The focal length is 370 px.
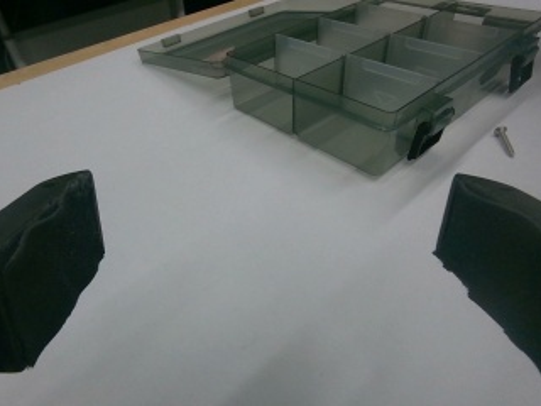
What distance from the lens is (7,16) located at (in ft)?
4.06

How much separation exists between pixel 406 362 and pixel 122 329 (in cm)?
11.0

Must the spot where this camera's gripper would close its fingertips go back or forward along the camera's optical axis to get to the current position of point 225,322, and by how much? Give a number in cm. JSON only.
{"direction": "forward", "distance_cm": 3.6}

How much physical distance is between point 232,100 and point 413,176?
0.488ft

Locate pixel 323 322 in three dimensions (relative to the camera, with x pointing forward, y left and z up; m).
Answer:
(0.148, -0.021, -0.048)

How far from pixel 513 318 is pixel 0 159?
0.29 m

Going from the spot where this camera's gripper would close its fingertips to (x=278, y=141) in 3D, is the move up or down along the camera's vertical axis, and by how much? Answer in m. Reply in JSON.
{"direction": "up", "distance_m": 0.043}

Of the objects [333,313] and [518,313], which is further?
[333,313]

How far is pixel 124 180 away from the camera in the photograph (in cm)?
21.7

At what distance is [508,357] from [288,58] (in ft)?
0.73

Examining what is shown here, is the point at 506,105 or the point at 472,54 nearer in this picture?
the point at 472,54

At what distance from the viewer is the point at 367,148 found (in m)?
0.20

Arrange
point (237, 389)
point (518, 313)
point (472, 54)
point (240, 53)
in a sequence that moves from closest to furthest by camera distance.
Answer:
point (518, 313) → point (237, 389) → point (472, 54) → point (240, 53)

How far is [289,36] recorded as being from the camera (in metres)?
0.28

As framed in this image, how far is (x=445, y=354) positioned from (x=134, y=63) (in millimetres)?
348

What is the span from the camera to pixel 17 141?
25.2 centimetres

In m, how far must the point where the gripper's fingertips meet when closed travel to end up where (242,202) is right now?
0.09

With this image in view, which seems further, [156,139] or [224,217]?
[156,139]

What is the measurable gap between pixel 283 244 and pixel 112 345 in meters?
0.09

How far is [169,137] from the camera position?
25.1cm

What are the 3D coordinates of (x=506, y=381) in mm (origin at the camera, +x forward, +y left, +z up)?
(132, -81, -61)

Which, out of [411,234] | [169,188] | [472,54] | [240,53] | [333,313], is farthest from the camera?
[240,53]

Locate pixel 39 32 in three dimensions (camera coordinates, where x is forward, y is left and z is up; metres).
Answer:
(1.344, 0.890, 0.657)

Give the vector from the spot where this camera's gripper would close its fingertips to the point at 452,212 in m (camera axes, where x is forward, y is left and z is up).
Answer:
(-0.026, -0.039, 0.000)

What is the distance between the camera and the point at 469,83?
231mm

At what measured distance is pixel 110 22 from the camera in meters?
1.51

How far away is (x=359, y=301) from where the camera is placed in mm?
155
